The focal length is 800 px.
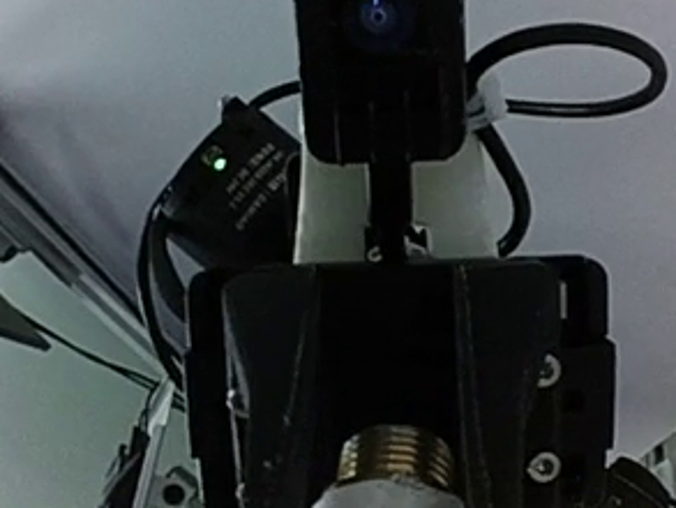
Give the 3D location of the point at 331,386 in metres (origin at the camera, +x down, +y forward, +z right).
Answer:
(0.031, 0.182, -0.002)

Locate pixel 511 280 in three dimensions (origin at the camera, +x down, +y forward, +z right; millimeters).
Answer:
(6, 165, 36)

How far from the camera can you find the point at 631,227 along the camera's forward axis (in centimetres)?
56.2

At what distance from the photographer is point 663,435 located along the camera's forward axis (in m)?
0.619

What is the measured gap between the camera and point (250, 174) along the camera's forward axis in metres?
0.254

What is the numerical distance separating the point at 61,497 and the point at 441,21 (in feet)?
4.984

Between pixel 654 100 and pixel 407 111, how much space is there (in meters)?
0.419

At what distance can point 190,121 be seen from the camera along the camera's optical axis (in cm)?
64.7

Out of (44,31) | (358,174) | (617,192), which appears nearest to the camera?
(358,174)

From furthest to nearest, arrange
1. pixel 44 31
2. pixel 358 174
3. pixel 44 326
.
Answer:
1. pixel 44 326
2. pixel 44 31
3. pixel 358 174

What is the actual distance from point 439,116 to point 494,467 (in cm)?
7.3

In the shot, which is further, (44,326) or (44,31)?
(44,326)

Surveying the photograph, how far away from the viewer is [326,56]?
16.0 centimetres

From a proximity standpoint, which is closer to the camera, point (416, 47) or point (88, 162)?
point (416, 47)

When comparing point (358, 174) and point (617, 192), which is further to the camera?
point (617, 192)

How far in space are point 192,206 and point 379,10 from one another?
0.402 feet

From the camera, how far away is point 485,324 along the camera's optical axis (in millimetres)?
157

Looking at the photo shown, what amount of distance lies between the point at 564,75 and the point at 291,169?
35.1 cm

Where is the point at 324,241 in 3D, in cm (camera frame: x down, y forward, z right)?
(-0.3, 19.6, -0.3)

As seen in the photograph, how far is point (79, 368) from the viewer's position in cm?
128.6

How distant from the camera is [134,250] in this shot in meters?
0.716

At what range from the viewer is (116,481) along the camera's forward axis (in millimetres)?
644

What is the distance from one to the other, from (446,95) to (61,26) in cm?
58.8
